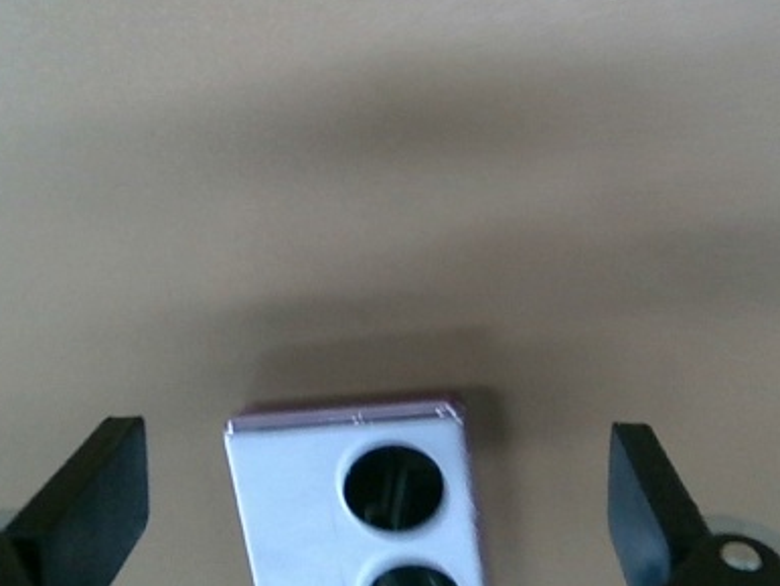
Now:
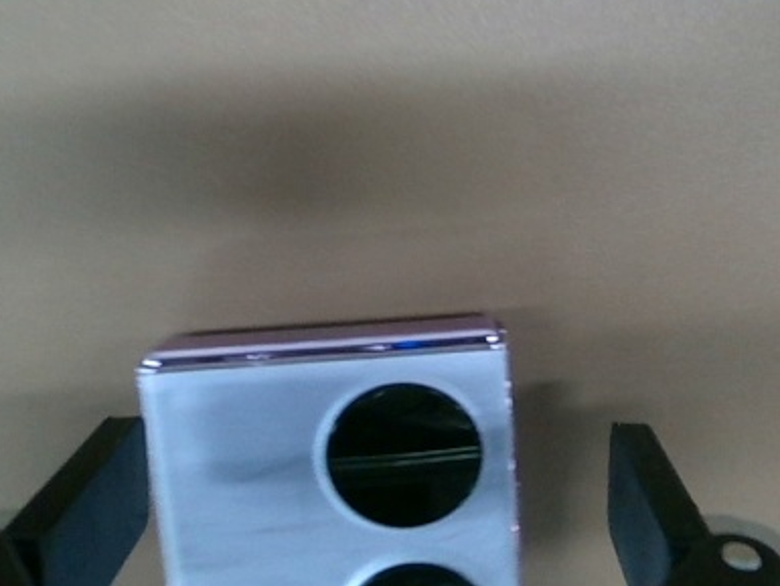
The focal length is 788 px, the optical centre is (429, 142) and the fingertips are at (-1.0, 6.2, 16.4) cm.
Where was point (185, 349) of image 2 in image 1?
[252, 416]
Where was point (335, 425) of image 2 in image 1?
[347, 471]
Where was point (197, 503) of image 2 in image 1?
[263, 521]
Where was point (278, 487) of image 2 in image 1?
[313, 510]
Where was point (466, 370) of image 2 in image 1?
[434, 436]
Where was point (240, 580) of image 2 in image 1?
[293, 573]
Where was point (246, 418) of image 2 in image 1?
[290, 467]
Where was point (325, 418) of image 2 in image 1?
[341, 467]
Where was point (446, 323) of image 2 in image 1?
[424, 402]
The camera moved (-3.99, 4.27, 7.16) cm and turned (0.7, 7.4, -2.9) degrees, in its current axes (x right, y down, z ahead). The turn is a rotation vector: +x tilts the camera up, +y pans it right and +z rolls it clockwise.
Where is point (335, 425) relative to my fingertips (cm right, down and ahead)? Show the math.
In image 1: (347, 471)
Lens distortion: small
With the camera's turn undone = (347, 471) rotated by (-0.7, -7.4, 2.9) degrees = (224, 483)
Shift in x = 224 - 335 = -111 px
Pixels from centre = 224 - 429 = -205 px
Depth = (focal length * move right - pixels from centre * move ahead) / shift = (788 * (-3.99) - (-205) * 7.16) / (-111) = (-3144.12 - (-1467.8)) / (-111) = -1676.32 / (-111) = 15.1 cm
Right of the camera = (x - centre x) * depth / focal length = (335 - 429) * 15.1 / 788 = -1.8 cm
Down from the camera = (y - centre y) * depth / focal length = (425 - 142) * 15.1 / 788 = 5.4 cm
From the fingertips = (right, down, depth) - fingertips = (-1.8, 5.4, 15.1) - (-1.0, 6.2, 16.4) = (-0.8, -0.8, -1.3) cm
If I closed now, would that point be between the fingertips? yes
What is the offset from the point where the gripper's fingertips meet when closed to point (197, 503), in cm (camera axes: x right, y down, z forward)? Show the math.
In image 1: (263, 521)
Lens distortion: small
With the camera's turn undone = (263, 521) rotated by (-0.7, -7.4, 2.9) degrees = (131, 536)
Shift in x = 131 - 197 = -66 px
Pixels from centre = 131 - 429 = -298 px
Depth = (focal length * move right - pixels from centre * move ahead) / shift = (788 * (-3.99) - (-298) * 7.16) / (-66) = (-3144.12 - (-2133.68)) / (-66) = -1010.44 / (-66) = 15.3 cm
Right of the camera = (x - centre x) * depth / focal length = (197 - 429) * 15.3 / 788 = -4.5 cm
Down from the camera = (y - centre y) * depth / focal length = (503 - 142) * 15.3 / 788 = 7.0 cm
From the fingertips = (right, down, depth) - fingertips = (-4.5, 7.0, 15.3) - (-1.0, 6.2, 16.4) = (-3.5, 0.8, -1.1) cm
If I closed now, would that point be between the fingertips? maybe
